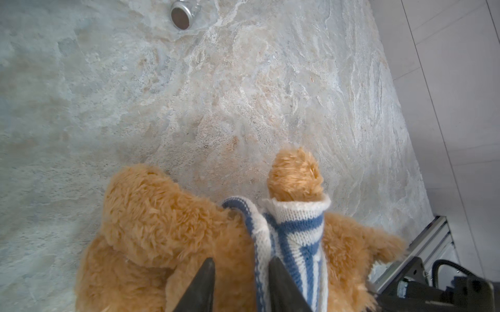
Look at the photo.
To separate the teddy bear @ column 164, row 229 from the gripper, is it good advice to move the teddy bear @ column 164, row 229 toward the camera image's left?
yes

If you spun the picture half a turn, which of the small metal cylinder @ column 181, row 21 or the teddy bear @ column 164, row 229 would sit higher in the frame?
the teddy bear

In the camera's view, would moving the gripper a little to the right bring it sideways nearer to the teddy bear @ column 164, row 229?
no

